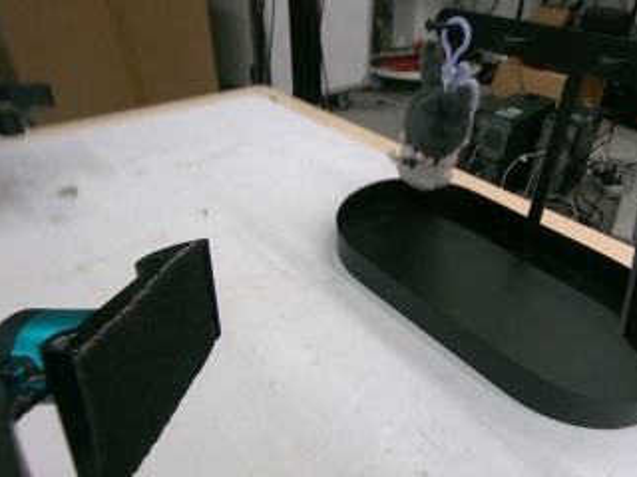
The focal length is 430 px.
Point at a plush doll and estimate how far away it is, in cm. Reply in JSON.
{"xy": [444, 104], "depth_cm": 36.0}
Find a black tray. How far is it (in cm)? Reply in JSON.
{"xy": [520, 309], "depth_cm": 34.3}
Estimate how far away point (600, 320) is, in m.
0.34
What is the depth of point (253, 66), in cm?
205.9
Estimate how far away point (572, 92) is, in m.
0.30
